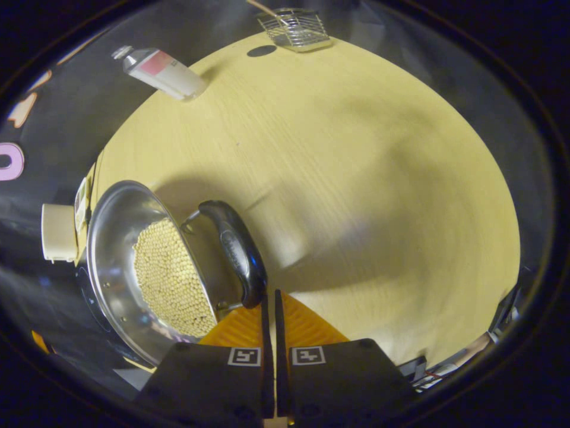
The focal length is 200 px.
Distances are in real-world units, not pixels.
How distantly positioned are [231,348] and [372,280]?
132 millimetres

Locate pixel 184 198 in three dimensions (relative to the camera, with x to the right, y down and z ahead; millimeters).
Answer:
(-121, -22, 208)

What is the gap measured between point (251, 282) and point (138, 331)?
27.6 cm

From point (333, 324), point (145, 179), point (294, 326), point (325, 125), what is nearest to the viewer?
point (294, 326)

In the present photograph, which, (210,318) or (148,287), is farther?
(148,287)

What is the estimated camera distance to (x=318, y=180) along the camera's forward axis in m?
0.168

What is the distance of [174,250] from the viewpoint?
0.667 ft

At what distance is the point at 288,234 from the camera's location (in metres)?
0.170

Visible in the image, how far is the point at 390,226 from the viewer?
0.147 metres

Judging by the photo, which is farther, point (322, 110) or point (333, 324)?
point (322, 110)

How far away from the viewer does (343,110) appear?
16.6 cm

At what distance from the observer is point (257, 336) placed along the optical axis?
7.9cm

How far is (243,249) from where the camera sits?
0.350ft

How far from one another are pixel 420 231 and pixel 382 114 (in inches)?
5.38

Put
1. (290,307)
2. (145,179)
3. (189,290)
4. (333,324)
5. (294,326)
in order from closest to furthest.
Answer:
(294,326) < (290,307) < (333,324) < (189,290) < (145,179)

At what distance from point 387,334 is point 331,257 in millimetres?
116

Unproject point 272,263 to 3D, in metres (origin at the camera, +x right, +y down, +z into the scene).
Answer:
(-0.011, 0.052, 0.172)

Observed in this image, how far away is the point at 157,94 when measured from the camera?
0.275m

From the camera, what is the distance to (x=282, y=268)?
0.169 metres

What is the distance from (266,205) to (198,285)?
13.4cm

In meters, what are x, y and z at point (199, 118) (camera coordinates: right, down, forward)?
(-0.116, -0.155, 0.218)

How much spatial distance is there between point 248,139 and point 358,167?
0.120m

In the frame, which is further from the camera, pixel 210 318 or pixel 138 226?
pixel 138 226
